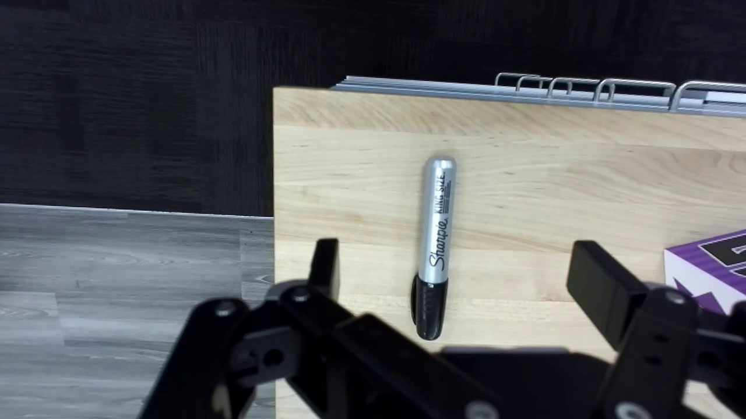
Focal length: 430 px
Prompt: Work out how long the marker is. Tell me briefly.
Response: In real life, the marker is about 5 in long.

Prompt: teleop here, will the marker fit between the pads at 2 in open?
Response: Yes

